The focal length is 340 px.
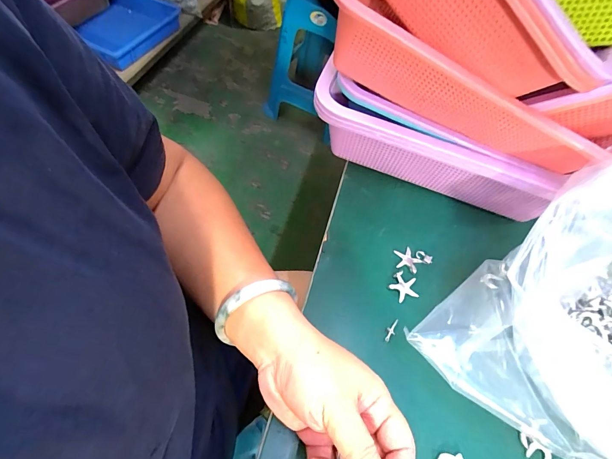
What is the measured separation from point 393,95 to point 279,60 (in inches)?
42.15

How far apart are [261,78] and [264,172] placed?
57.7 centimetres

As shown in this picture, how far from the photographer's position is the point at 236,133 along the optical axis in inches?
53.18

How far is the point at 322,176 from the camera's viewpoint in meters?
1.29

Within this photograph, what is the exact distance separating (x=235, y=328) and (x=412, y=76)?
25.3 cm

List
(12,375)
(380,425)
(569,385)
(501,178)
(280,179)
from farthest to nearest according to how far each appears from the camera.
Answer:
(280,179), (501,178), (569,385), (380,425), (12,375)

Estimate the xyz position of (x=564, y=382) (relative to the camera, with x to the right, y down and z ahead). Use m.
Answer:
(0.204, 0.120, 0.267)

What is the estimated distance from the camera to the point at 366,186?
0.39m

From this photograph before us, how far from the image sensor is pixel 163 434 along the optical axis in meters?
0.18

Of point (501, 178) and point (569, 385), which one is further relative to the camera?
point (501, 178)

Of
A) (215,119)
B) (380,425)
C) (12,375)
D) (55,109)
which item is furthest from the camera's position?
(215,119)

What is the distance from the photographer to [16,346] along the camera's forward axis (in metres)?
0.13

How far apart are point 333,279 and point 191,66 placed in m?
1.51

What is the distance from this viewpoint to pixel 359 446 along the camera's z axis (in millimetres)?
198

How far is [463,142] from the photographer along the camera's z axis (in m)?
0.31

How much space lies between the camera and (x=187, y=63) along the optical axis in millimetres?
1504

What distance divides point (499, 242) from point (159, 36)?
150.5 centimetres

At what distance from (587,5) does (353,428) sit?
0.27 m

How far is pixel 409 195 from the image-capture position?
39.7cm

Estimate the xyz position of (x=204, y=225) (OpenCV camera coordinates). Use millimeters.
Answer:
(-84, -4, 279)

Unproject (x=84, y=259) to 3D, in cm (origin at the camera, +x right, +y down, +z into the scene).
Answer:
(-10.1, 1.3, 15.2)

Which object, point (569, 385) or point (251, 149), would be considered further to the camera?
point (251, 149)

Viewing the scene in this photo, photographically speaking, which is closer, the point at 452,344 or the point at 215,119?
the point at 452,344
